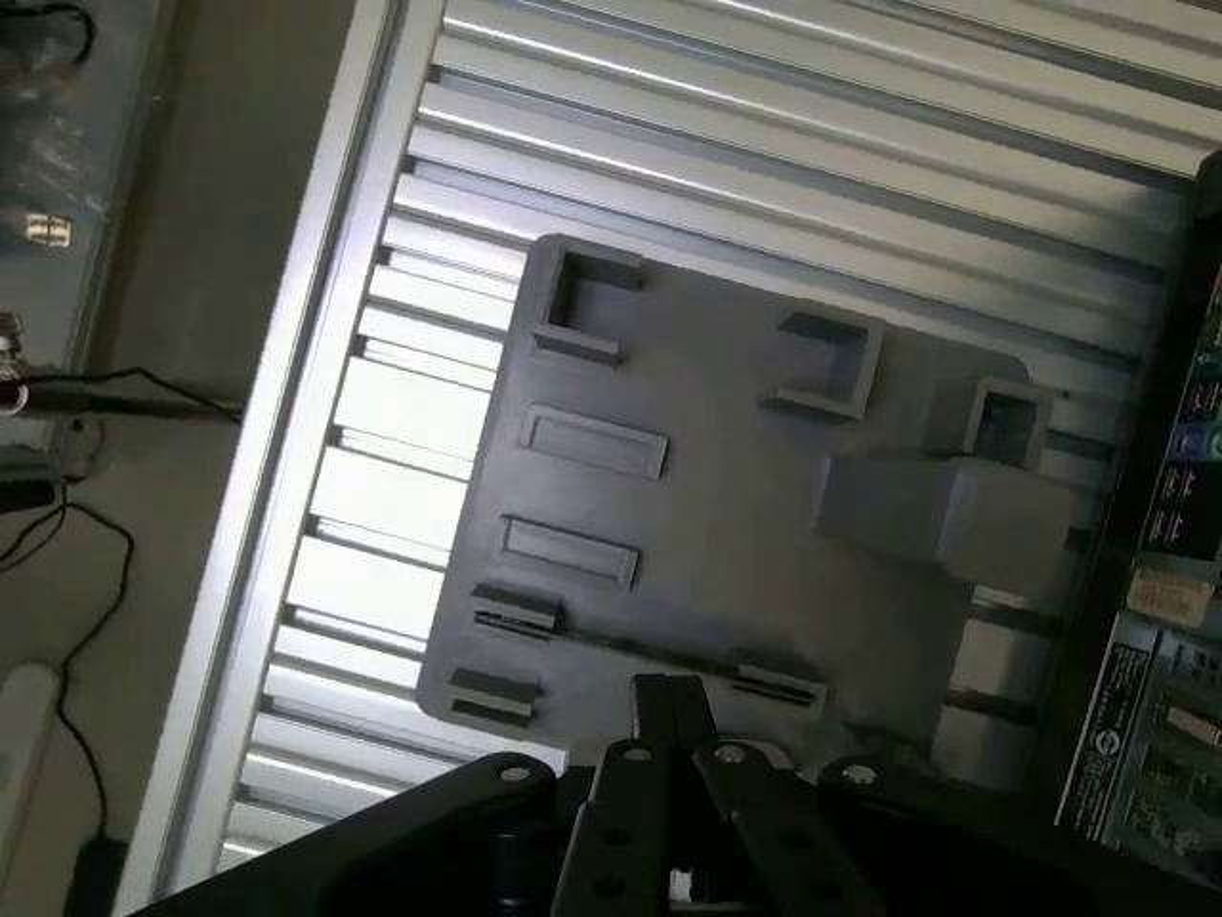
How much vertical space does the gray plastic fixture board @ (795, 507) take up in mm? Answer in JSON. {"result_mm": 144}
